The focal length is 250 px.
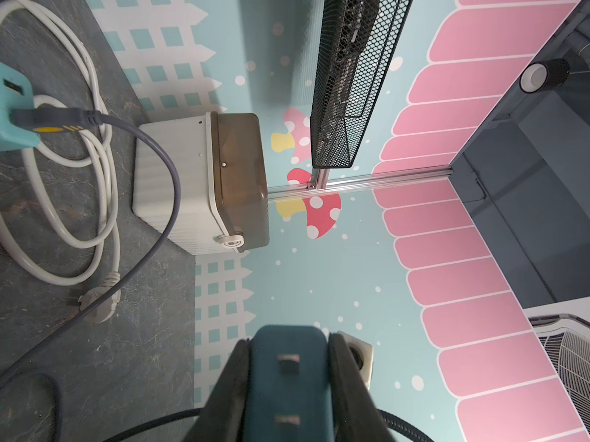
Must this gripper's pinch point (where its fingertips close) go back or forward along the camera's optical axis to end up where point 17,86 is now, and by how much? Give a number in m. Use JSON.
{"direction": "forward", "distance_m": 0.035}

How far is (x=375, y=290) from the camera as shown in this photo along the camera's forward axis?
2.437 feet

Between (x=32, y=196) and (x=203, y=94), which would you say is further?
(x=203, y=94)

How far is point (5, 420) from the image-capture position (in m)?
0.173

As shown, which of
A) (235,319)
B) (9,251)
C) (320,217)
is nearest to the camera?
(9,251)

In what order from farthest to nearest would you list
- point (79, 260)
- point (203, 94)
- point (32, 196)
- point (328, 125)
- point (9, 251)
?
point (203, 94) > point (328, 125) > point (79, 260) > point (32, 196) > point (9, 251)

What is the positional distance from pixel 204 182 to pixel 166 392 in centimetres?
35.1

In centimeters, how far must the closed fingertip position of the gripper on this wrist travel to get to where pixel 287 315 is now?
63.4

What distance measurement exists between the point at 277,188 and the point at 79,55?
23.96 inches

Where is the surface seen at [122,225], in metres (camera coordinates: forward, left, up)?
(0.348, 0.251, -0.005)

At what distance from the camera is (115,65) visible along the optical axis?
14.81 inches

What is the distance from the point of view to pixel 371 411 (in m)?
0.065

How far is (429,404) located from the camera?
62.7 centimetres

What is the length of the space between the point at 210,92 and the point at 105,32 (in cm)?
19.0

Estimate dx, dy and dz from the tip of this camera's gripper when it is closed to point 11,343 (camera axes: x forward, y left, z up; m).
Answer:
(0.085, 0.213, -0.040)

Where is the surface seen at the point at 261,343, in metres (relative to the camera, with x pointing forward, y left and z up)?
(0.082, 0.011, -0.038)

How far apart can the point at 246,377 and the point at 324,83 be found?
39.2cm

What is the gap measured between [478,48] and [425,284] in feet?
1.902

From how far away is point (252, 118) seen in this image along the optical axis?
444 millimetres

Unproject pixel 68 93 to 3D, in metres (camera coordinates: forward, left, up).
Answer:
(0.266, 0.258, 0.136)

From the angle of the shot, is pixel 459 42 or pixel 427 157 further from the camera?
pixel 427 157

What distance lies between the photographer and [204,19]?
0.410 meters

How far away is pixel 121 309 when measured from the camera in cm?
32.4

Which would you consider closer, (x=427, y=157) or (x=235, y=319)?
(x=235, y=319)

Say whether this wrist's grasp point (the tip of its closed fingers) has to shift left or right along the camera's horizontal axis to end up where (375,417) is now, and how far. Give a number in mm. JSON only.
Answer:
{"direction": "right", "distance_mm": 24}

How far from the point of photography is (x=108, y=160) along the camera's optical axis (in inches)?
12.63

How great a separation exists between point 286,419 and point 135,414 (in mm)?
386
